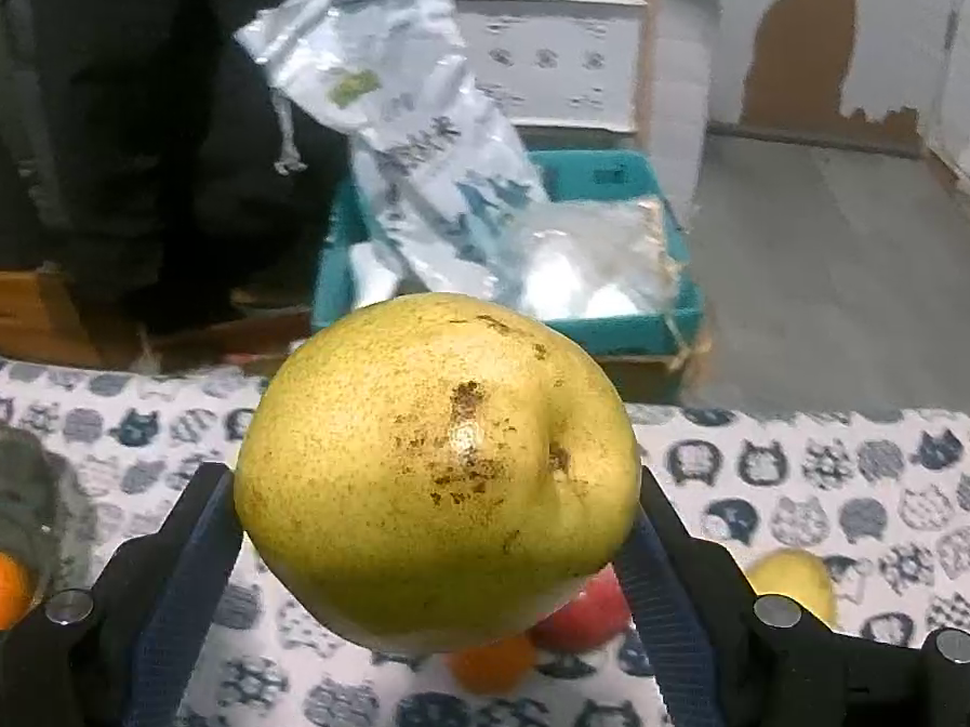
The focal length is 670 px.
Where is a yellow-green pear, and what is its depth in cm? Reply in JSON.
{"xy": [440, 470], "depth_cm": 8.1}
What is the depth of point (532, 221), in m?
0.602
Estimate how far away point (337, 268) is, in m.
0.669
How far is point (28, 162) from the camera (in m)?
0.651
